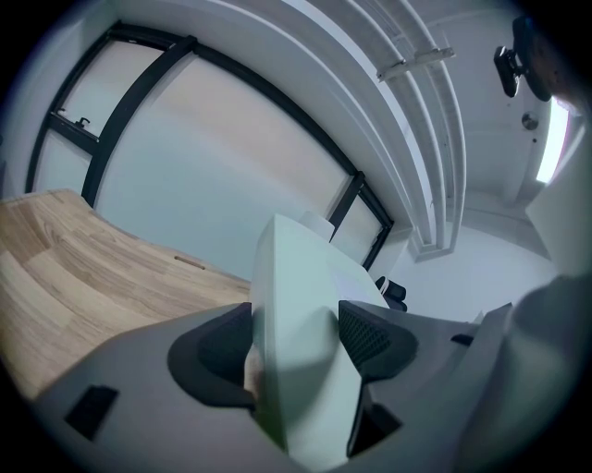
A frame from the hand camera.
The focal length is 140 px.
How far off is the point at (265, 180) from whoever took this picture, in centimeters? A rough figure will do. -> 84 centimeters
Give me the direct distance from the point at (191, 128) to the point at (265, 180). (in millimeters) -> 545 millimeters
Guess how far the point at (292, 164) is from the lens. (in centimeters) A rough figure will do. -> 89 centimeters
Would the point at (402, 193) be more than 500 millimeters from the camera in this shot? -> yes
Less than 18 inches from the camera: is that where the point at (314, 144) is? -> no
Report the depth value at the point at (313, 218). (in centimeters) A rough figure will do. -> 40 centimeters
